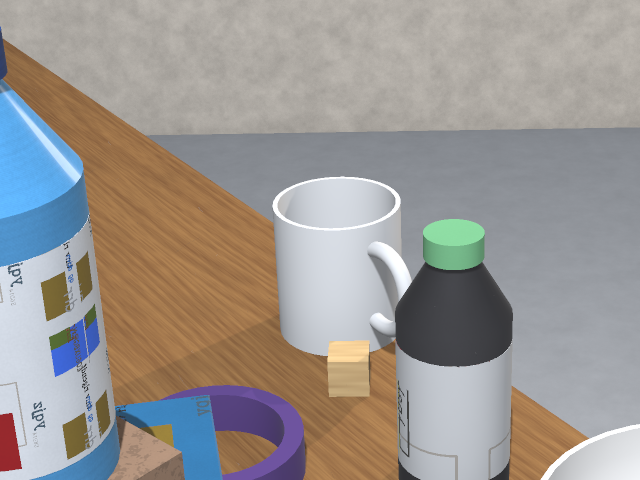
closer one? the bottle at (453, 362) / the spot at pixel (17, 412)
spot at pixel (17, 412)
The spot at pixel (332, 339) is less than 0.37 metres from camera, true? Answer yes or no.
No.
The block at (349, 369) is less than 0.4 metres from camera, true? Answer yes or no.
No.
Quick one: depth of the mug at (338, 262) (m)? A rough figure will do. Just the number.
0.81
